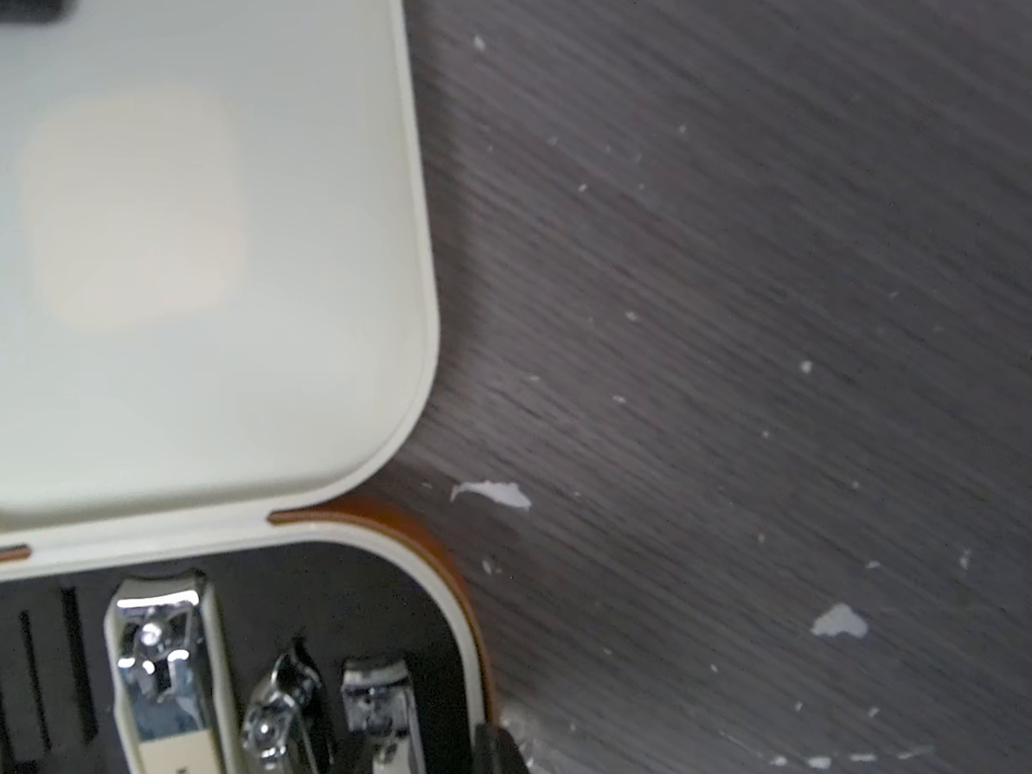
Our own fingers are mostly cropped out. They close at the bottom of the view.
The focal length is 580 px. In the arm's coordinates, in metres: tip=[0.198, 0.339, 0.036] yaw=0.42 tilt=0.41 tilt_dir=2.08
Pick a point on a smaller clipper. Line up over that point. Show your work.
Smaller clipper: at (378, 694)
Going straight down, the gripper lands at: (453, 725)
Gap right in the image ≈ -0.014 m
Gap up in the image ≈ 0.006 m
Image right, in the arm's axes = (cos(yaw), sin(yaw)) = (cos(0.42), sin(0.42)) = (0.913, 0.408)
Image up, in the arm's axes = (-sin(yaw), cos(yaw)) = (-0.408, 0.913)
Move = gap right × image right + gap up × image up = -0.014 × (0.913, 0.408) + 0.006 × (-0.408, 0.913) = (-0.015, 0.000) m
New position = tip + move = (0.198, 0.339) + (-0.015, 0.000) = (0.183, 0.339) m
Length of the move = √((-0.015)² + 0.000²) = 0.015 m
Lined up before the move (within 0.02 m)? 0.015 < 0.02, so yes
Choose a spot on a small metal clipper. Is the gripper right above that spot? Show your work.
Small metal clipper: at (159, 630)
Going straight down, the gripper lands at: (453, 725)
Gap right in the image ≈ -0.050 m
Gap up in the image ≈ 0.017 m
Image right, in the arm's axes = (cos(yaw), sin(yaw)) = (cos(0.42), sin(0.42)) = (0.913, 0.408)
Image up, in the arm's axes = (-sin(yaw), cos(yaw)) = (-0.408, 0.913)
Move = gap right × image right + gap up × image up = -0.050 × (0.913, 0.408) + 0.017 × (-0.408, 0.913) = (-0.053, -0.005) m
New position = tip + move = (0.198, 0.339) + (-0.053, -0.005) = (0.145, 0.334) m
Length of the move = √((-0.053)² + (-0.005)²) = 0.053 m
Lined up (within 0.02 m)? 0.053 ≥ 0.02, so no
